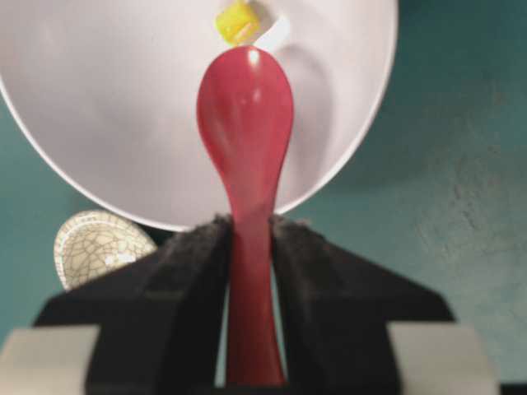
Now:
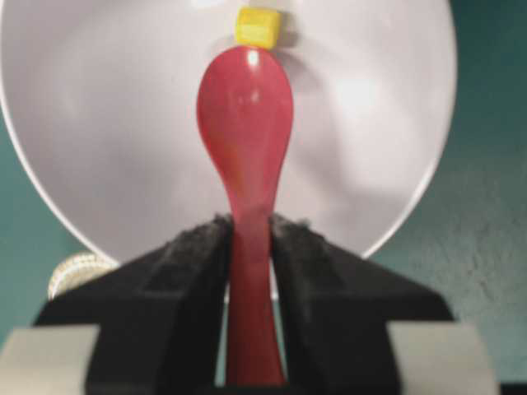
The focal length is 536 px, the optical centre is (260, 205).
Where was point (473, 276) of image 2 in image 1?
[457, 208]
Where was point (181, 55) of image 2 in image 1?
[157, 13]
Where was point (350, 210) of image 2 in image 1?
[320, 138]
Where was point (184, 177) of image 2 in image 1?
[169, 128]
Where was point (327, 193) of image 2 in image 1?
[300, 128]
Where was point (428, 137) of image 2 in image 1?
[380, 54]
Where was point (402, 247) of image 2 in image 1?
[385, 184]
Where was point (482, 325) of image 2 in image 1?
[470, 256]
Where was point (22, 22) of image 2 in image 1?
out of view
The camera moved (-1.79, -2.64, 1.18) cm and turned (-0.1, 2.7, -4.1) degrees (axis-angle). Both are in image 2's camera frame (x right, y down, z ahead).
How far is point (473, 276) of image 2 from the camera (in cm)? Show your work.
In image 1: (457, 208)
Lens distortion: small
Without the rotation = (457, 208) rotated by (0.1, -2.7, 4.1) degrees = (428, 220)
Disparity in y = 220 - 276 = -56 px
Pixels from centre = 220 - 205 = 15 px
Depth = (focal length * move down - pixels from centre * move ahead) / disparity = (536 * (-2.64) - 15 * 1.18) / (-56) = (-1415.04 - 17.7) / (-56) = -1432.74 / (-56) = 25.6 cm
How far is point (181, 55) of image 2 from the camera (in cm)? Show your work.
In image 1: (157, 13)
Lens distortion: small
Without the rotation = (157, 13) rotated by (0.1, -2.7, 4.1) degrees = (145, 2)
Disparity in y = 2 - 55 = -53 px
Pixels from centre = 2 - 205 = -203 px
Depth = (focal length * move down - pixels from centre * move ahead) / disparity = (536 * (-2.64) - (-203) * 1.18) / (-53) = (-1415.04 - (-239.54)) / (-53) = -1175.5 / (-53) = 22.2 cm
